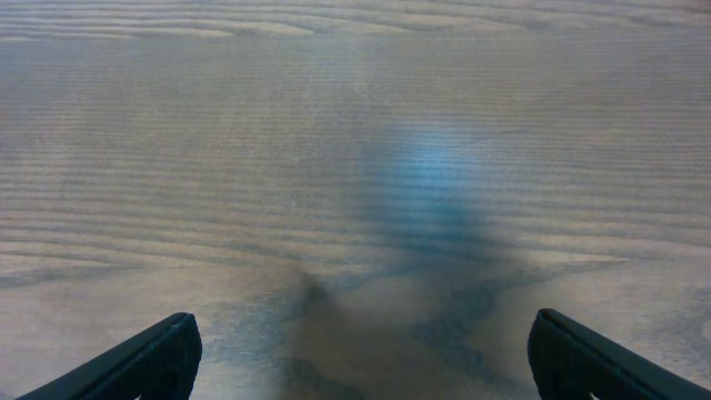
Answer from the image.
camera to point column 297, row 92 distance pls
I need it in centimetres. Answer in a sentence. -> From where the picture was taken, point column 297, row 92 is about 23.9 centimetres away.
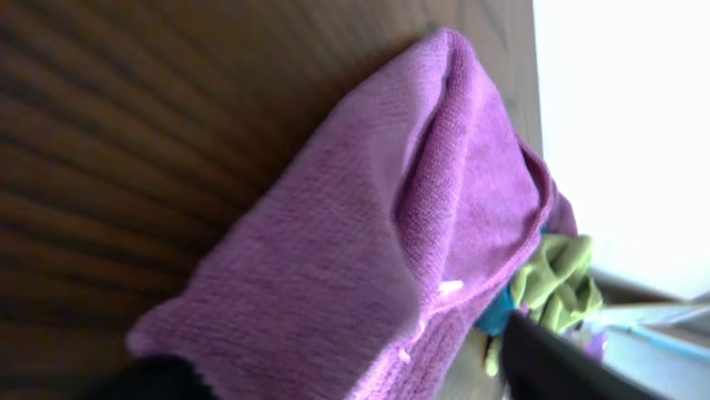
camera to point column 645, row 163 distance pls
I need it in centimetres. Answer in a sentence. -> From where the picture was taken, point column 645, row 163 is about 49.7 centimetres away.
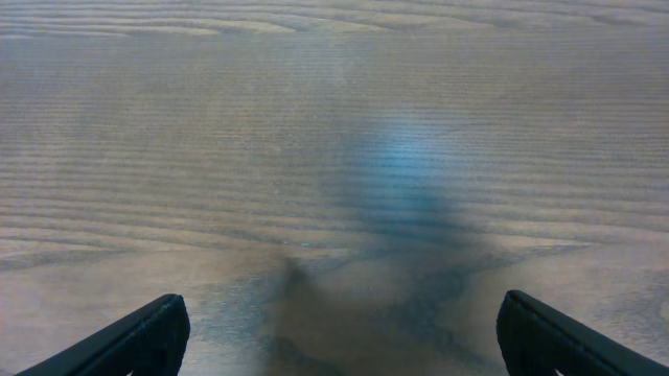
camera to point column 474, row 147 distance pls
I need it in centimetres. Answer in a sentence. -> From where the picture was taken, point column 474, row 147 is about 21.2 centimetres away.
